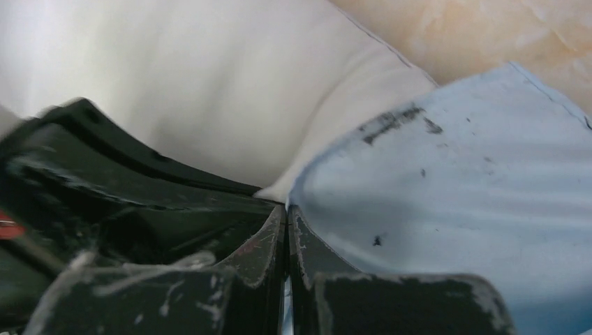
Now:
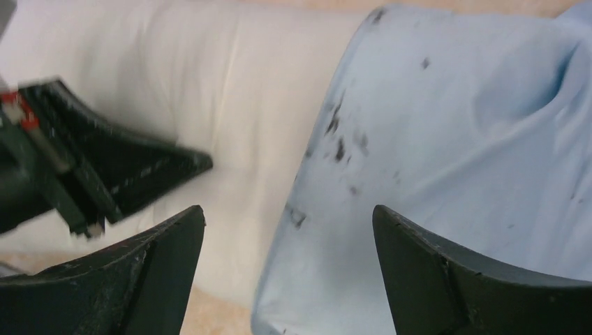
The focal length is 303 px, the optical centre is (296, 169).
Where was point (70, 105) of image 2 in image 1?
moved
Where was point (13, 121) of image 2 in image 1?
moved
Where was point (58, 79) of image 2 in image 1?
moved
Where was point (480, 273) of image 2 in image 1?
on the gripper
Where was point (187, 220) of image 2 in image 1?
on the gripper
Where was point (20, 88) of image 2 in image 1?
moved
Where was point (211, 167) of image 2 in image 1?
moved
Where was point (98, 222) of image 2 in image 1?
moved
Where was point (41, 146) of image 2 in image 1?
moved
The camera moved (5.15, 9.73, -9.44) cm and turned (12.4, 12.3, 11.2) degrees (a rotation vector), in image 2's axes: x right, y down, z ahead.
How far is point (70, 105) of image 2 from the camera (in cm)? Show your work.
Same point in image 1: it moved, so can't triangulate
Estimated depth ≈ 18.6 cm
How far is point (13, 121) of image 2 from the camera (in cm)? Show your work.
Same point in image 1: it moved, so can't triangulate
Estimated depth ≈ 16.1 cm
